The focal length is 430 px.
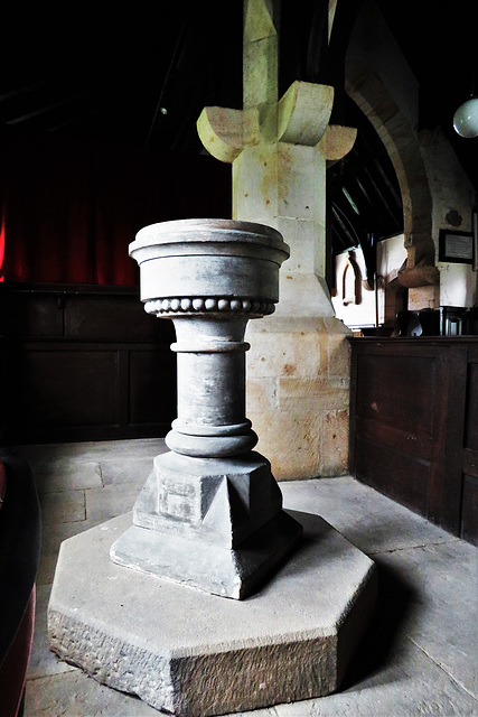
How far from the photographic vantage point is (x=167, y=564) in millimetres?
1093

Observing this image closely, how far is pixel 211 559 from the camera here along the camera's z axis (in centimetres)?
107

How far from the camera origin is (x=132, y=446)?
3.30 meters

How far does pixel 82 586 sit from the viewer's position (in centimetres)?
106

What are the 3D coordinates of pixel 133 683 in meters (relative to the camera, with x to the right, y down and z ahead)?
(-0.22, 0.69, 0.90)

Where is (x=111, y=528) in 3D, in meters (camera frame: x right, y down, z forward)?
(-0.40, 0.54, 1.35)

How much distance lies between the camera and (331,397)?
2434 millimetres

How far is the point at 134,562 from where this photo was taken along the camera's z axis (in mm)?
1128

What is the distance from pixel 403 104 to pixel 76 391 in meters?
5.44

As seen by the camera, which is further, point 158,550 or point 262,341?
point 262,341

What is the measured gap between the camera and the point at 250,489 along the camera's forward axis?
1.16 metres

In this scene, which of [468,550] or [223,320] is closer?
[223,320]

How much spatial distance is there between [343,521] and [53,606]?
122 cm

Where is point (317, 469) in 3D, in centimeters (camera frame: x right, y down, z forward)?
(44, 63, 240)

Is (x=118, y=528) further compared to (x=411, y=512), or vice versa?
(x=411, y=512)

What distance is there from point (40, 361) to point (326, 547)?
9.52ft

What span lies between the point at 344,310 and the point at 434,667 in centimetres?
1224

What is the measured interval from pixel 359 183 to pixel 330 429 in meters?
9.08

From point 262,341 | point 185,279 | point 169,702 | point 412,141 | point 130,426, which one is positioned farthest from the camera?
point 412,141

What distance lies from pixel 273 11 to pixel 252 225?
6.72 feet

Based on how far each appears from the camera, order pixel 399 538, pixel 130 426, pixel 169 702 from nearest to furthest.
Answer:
pixel 169 702 → pixel 399 538 → pixel 130 426

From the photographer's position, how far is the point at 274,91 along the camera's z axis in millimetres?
2436

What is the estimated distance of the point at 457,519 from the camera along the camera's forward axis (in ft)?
5.61
